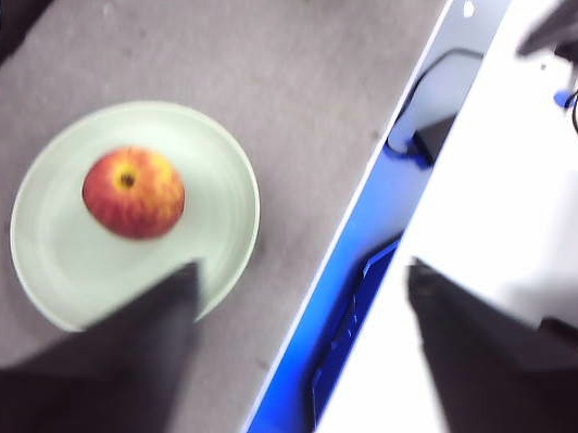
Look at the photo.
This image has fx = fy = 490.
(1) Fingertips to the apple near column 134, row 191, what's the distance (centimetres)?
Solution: 27.0 centimetres
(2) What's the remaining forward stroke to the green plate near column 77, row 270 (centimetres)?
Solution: 23.7 centimetres
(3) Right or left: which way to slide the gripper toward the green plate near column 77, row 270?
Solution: Left
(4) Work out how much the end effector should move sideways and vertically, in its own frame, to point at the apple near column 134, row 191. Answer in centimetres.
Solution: Left: 12.8 centimetres and down: 7.1 centimetres
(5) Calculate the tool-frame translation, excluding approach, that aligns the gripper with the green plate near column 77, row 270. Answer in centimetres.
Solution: Left: 18.6 centimetres and down: 14.5 centimetres
